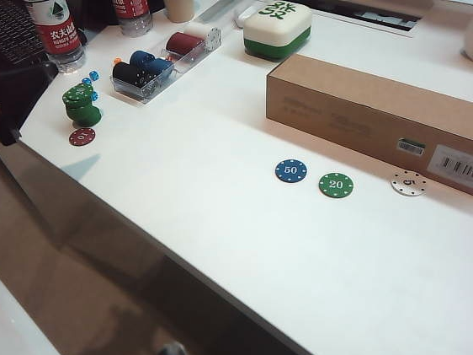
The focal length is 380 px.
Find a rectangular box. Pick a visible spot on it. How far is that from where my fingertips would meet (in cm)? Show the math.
Where the fingertips would meet: pixel (172, 350), depth ≈ 9.6 cm
Rectangular box: pixel (372, 110), depth ≈ 43.5 cm
Ahead = object depth - fingertip depth = 43.5 - 9.6 = 33.9 cm
Right of the fingertips ≈ 19.4 cm
Down from the fingertips ≈ -13.9 cm
Distance = √(ahead² + right² + down²) = √(33.9² + 19.4² + (-13.9)²) = 41.5 cm
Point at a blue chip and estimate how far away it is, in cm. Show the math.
Pixel: (290, 169)
Edges: (274, 171), (307, 171)
Size in pixels = 307 - 274 = 33 px
Physical size ≈ 4.0 cm
Depth = focal length · physical size / size in pixels = 380 · 4.0 / 33 = 46.1 cm
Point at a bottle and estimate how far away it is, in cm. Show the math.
Pixel: (51, 30)
Edges: (40, 39), (74, 24)
Size in pixels = √((74 - 40)² + (39 - 24)²) = 37 px
Physical size ≈ 6.3 cm
Depth = focal length · physical size / size in pixels = 380 · 6.3 / 37 = 64.7 cm
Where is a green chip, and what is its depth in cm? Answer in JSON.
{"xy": [336, 185], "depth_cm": 45.1}
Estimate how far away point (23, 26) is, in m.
0.782
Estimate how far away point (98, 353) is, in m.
1.086
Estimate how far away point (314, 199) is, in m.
0.444
